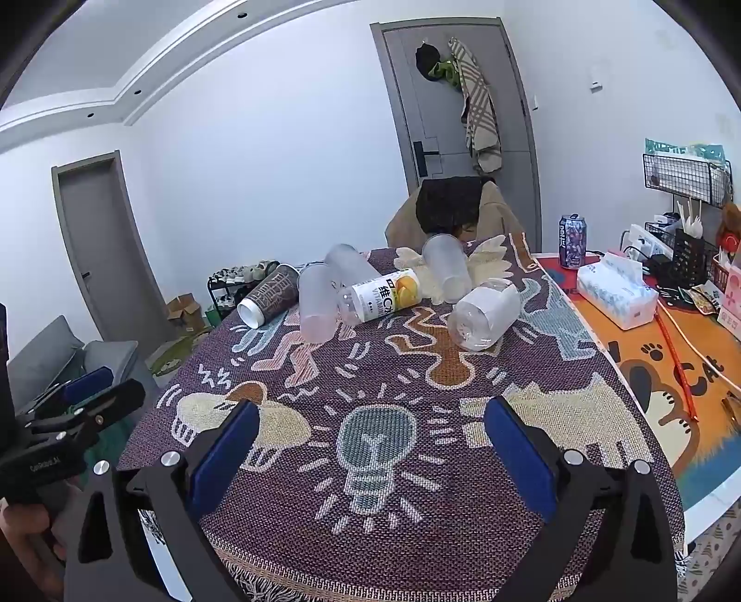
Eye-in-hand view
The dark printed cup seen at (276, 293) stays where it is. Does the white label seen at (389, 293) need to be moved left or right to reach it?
left
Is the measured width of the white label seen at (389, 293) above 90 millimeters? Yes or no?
No
